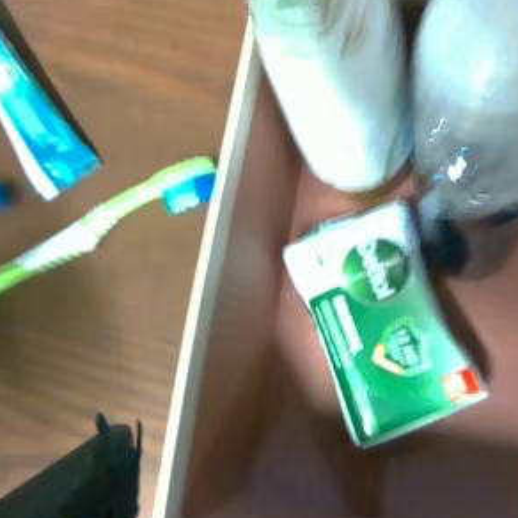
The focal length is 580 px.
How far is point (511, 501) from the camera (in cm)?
23.7
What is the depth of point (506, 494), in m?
0.24
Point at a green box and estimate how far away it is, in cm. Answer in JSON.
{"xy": [387, 323], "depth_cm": 22.7}
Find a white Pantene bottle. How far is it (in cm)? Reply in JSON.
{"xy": [329, 70], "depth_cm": 14.1}
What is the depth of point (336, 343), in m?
0.23
